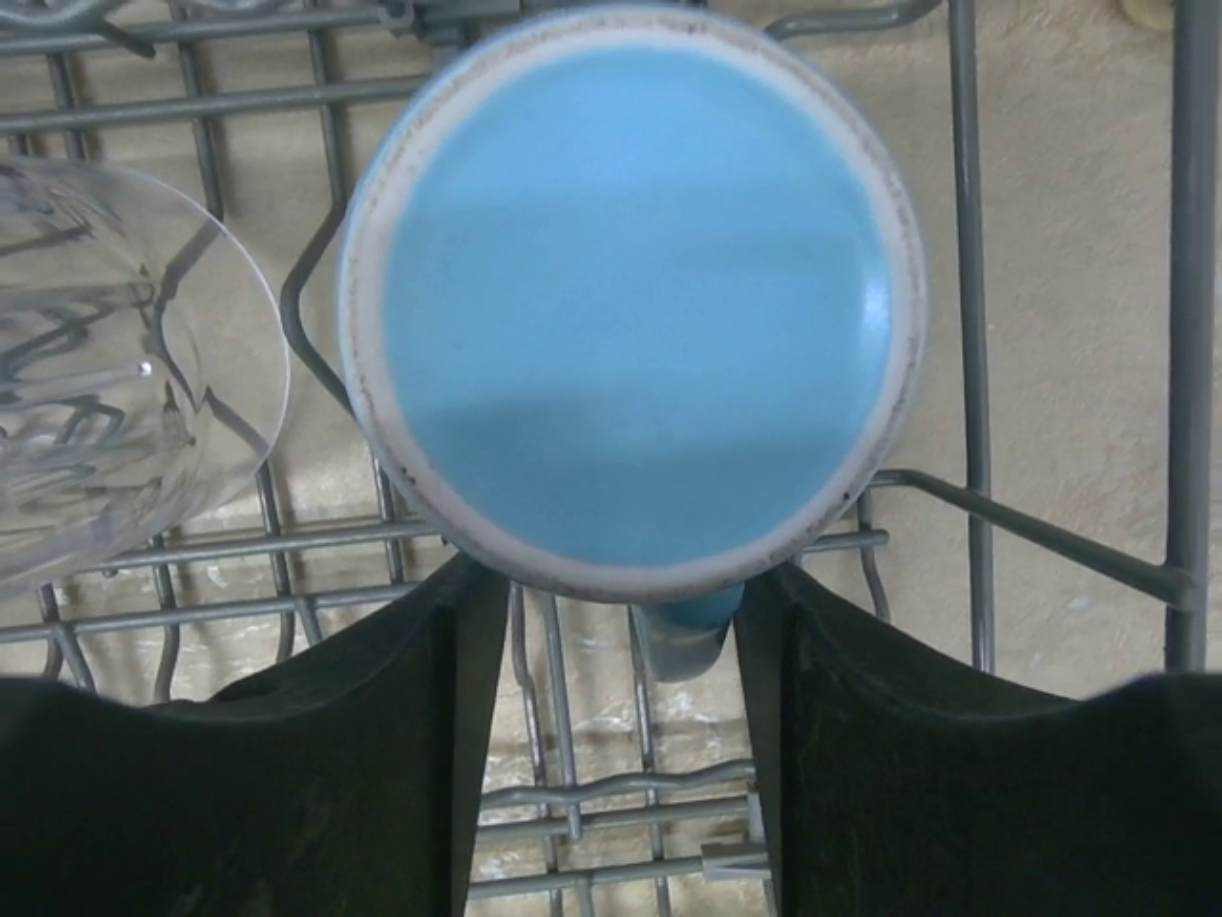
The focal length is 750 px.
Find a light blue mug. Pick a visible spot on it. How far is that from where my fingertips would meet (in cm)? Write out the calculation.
Where the fingertips would meet: pixel (617, 548), depth ≈ 15.0 cm
Light blue mug: pixel (634, 295), depth ≈ 7.2 cm
Forward = object depth - fingertip depth = 7.2 - 15.0 = -7.8 cm
Right of the fingertips ≈ 0.2 cm
Down from the fingertips ≈ -3.2 cm
Straight-line distance = sqrt(forward^2 + right^2 + down^2) = sqrt((-7.8)^2 + 0.2^2 + (-3.2)^2) = 8.4 cm
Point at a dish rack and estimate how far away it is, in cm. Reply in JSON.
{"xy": [65, 33], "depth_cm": 16.6}
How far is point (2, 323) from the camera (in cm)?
10.1
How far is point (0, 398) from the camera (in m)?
0.099
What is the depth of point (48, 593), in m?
0.187
